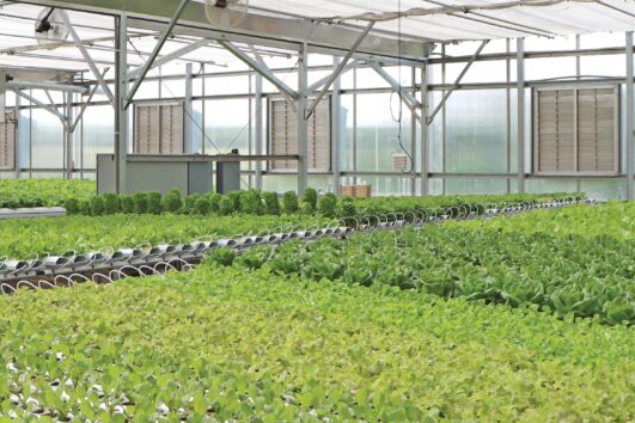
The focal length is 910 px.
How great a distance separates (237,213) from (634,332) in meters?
6.01

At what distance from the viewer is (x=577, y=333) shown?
3.74 metres

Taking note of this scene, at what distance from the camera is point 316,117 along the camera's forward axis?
19605 mm

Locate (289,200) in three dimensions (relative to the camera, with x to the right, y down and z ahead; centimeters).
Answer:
(-28, -12, 929)

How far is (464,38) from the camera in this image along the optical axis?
16467 mm

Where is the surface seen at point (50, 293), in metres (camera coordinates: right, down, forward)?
(-1.36, 0.41, 4.67)

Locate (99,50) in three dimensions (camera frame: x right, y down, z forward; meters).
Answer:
(-4.35, -3.21, 17.93)

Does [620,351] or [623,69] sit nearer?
[620,351]

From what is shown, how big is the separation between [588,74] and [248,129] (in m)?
7.52

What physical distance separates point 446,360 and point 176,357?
0.95 meters

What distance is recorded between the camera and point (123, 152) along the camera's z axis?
10.8 metres

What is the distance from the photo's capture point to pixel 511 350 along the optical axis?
3.33m

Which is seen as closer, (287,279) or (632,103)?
(287,279)

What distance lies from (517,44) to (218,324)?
14606 mm

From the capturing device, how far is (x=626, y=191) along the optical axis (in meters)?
16.4

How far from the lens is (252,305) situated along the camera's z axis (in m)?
4.33

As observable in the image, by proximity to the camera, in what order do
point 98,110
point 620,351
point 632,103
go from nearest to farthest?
point 620,351
point 632,103
point 98,110

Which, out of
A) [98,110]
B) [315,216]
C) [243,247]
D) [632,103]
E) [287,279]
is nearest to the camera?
[287,279]

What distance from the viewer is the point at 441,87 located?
18287 millimetres

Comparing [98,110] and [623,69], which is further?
[98,110]

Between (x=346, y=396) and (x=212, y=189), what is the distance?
9018 mm

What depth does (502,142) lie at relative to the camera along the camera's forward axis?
58.1 feet

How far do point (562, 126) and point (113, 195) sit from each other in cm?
985
